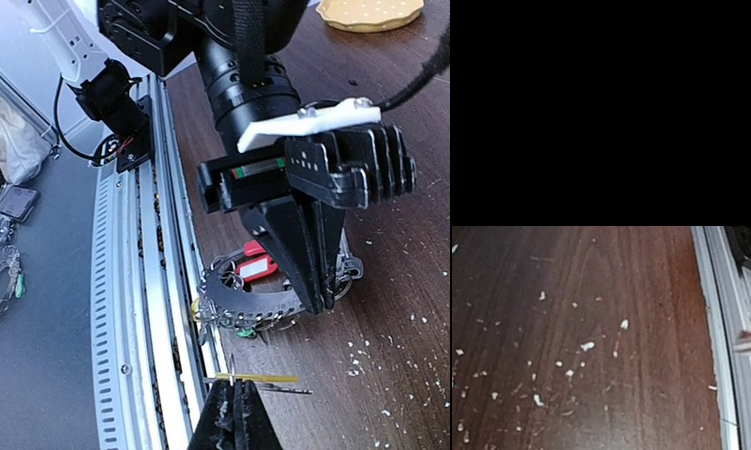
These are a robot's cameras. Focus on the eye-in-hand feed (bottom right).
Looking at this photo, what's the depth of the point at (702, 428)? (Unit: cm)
20
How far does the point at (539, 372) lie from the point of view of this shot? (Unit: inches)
7
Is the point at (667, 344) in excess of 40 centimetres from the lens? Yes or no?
No
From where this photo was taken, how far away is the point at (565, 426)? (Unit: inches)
7
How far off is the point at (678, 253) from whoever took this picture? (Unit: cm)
30
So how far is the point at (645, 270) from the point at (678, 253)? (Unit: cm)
5
